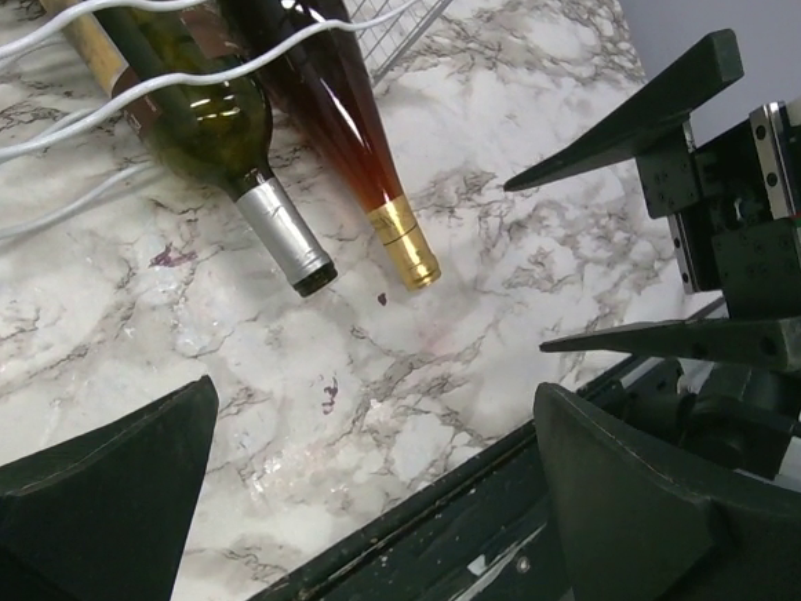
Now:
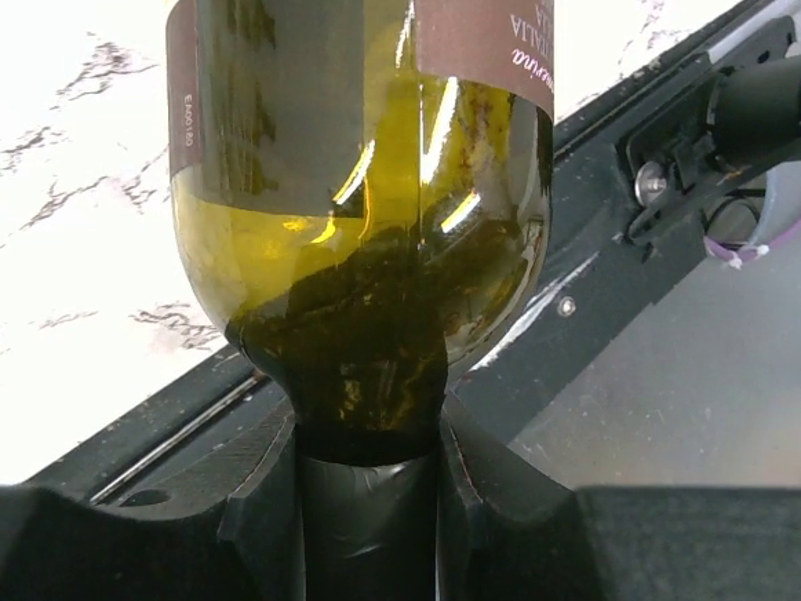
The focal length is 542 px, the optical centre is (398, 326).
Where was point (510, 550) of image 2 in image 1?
on the gripper
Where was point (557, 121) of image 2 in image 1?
[514, 429]
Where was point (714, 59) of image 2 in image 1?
[625, 386]
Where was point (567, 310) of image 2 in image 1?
[524, 568]
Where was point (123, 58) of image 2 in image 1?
[252, 395]
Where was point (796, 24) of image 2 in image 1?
[681, 363]
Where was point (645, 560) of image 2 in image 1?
on the gripper
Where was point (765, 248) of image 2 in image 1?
hidden
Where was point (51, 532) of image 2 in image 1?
on the gripper
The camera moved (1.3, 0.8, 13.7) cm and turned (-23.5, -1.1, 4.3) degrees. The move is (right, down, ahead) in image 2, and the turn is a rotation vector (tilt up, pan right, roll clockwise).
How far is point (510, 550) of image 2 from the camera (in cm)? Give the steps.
Same point in image 1: it moves with the camera, so can't triangulate
Depth ≈ 4.7 cm
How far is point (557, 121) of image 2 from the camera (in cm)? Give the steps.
Same point in image 1: (514, 429)
Lens distortion: small
Corrected for the turn = (514, 429) rotated by (23.5, 1.1, -4.3) degrees = (525, 194)
Shift in y = 194 - 121 = 73 px
Pixels from centre = 194 - 326 = -132 px
Depth = (focal length × move down - pixels from centre × move ahead) / shift = (542 × 0.8 - (-132) × 13.7) / 73 = (433.6 - (-1808.4)) / 73 = 2242 / 73 = 30.7 cm
